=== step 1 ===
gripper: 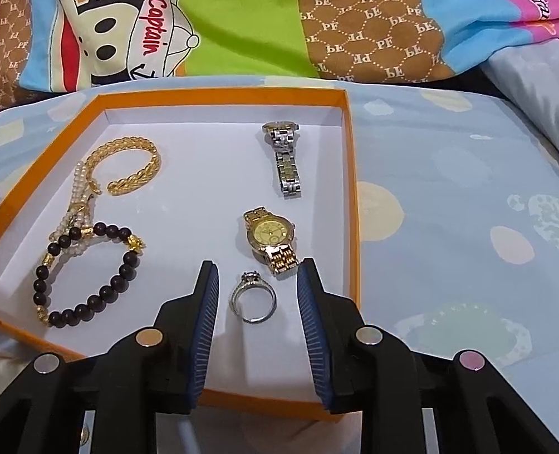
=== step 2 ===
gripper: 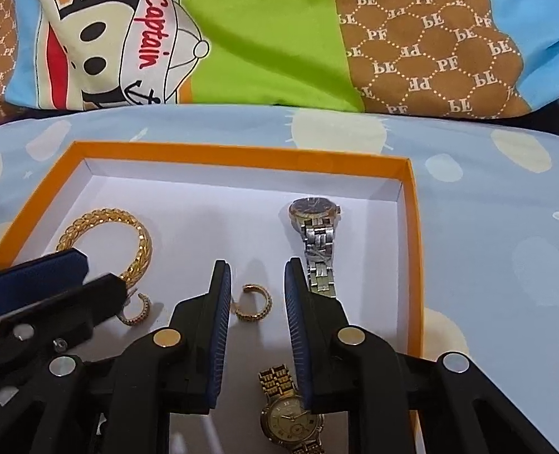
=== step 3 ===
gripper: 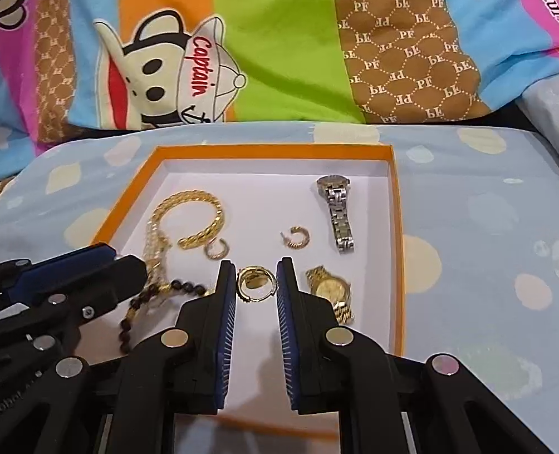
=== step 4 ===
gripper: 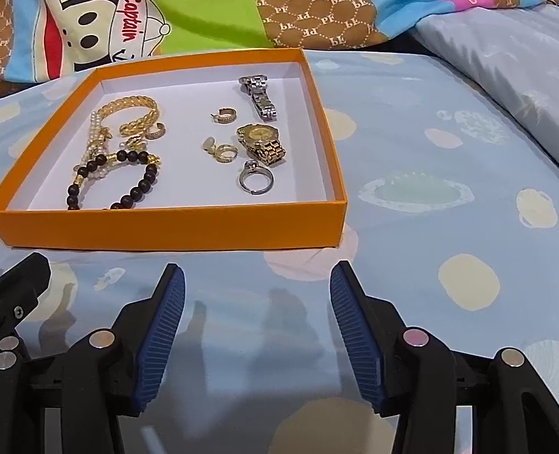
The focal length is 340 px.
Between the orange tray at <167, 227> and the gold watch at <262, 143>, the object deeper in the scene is the gold watch.
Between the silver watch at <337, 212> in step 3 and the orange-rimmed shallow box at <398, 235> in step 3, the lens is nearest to the orange-rimmed shallow box.
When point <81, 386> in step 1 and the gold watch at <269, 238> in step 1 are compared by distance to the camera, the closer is point <81, 386> in step 1.
